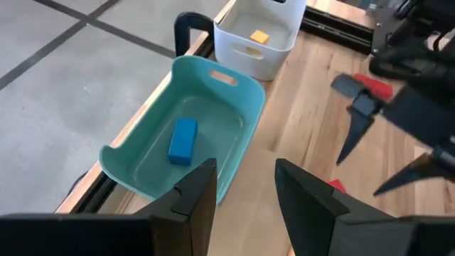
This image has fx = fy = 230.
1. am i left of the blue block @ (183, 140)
No
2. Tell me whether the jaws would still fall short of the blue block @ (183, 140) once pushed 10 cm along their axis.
Yes
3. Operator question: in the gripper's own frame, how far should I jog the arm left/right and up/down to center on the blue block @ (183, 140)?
Left: 7.3 cm, down: 6.5 cm
